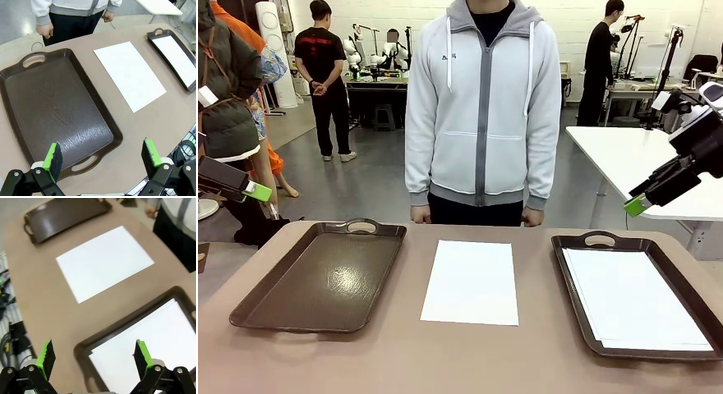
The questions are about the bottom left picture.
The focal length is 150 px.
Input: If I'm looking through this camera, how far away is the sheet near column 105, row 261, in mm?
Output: 507
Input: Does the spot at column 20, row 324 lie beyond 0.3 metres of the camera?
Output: Yes.
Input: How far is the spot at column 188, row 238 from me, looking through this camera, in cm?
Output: 54.0
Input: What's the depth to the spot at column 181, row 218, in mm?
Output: 481
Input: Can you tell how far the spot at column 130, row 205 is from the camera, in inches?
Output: 69.9
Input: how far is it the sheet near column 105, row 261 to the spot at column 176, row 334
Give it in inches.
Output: 13.3
